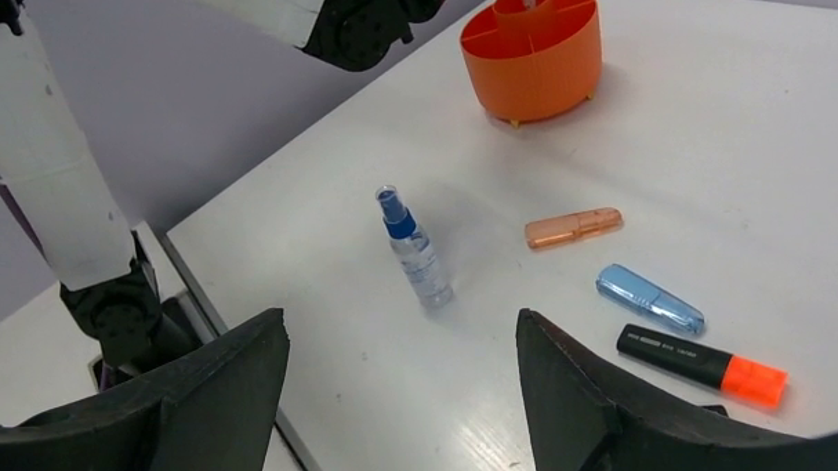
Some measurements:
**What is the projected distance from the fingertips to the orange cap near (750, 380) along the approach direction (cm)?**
7.9cm

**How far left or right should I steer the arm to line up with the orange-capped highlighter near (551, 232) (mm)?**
right: 121mm

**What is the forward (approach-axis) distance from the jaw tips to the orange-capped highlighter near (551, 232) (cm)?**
24.6cm

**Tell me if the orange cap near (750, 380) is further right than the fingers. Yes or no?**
yes

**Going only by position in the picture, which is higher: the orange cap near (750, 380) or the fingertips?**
the fingertips

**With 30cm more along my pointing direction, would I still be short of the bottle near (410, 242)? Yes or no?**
no

